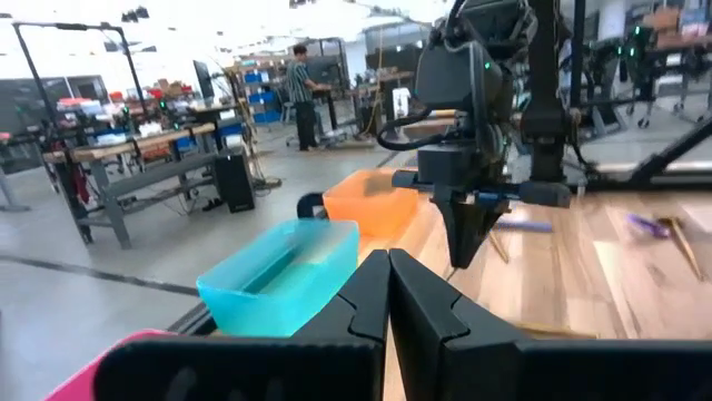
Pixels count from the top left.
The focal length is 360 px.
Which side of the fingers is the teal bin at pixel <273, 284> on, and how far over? Left 12.6 centimeters
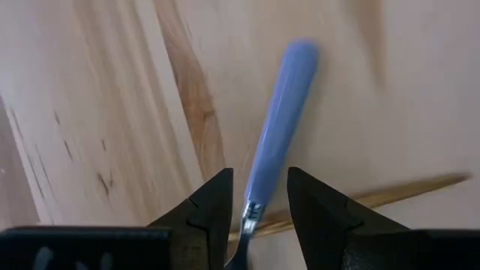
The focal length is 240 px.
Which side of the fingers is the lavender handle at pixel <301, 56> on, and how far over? Right 1.9 centimeters
